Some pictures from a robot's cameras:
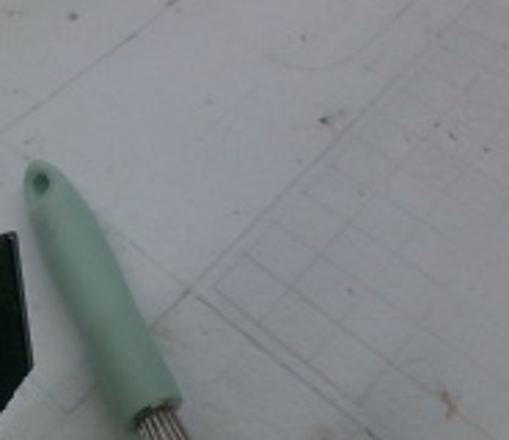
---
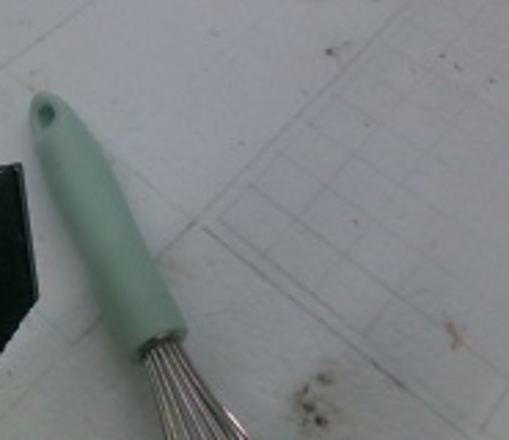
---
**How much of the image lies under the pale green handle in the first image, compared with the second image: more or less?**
less

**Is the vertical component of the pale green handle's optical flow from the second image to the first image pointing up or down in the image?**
down

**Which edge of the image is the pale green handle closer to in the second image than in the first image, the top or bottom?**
top

